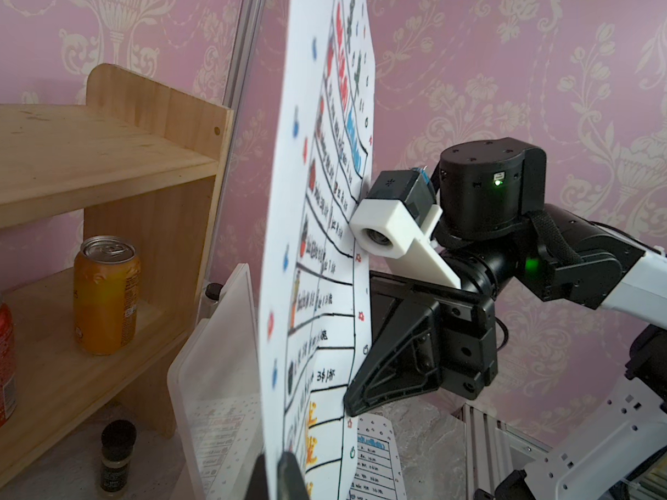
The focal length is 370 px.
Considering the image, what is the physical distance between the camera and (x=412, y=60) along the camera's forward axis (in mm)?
734

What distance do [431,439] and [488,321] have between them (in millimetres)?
606

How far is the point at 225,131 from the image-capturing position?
0.37 metres

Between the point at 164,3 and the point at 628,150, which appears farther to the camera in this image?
the point at 628,150

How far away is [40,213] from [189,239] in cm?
21.6

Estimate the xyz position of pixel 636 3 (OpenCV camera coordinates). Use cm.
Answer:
(44.3, -34.5, 64.0)

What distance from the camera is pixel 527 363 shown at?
0.84m

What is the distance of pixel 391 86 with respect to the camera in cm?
75.7

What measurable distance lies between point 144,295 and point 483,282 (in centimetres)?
41.2

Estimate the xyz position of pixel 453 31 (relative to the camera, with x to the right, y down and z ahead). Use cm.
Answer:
(20.4, -36.3, 70.6)

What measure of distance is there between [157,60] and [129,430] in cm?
53.6

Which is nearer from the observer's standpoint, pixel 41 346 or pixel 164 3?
pixel 41 346

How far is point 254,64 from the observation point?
0.81 m

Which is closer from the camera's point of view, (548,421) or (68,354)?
(68,354)

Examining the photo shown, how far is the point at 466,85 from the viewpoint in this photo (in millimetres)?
724

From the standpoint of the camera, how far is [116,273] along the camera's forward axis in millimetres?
341

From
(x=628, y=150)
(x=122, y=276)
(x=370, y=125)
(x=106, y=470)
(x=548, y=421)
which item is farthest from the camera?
(x=548, y=421)

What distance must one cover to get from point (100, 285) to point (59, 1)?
336mm

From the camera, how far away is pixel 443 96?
2.425ft

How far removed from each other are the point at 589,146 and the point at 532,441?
0.58 meters

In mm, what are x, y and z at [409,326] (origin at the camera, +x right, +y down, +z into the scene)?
(48, 48, 257)

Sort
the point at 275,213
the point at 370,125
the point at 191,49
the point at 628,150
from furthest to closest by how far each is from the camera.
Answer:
the point at 628,150
the point at 191,49
the point at 370,125
the point at 275,213

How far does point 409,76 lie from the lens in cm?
74.4
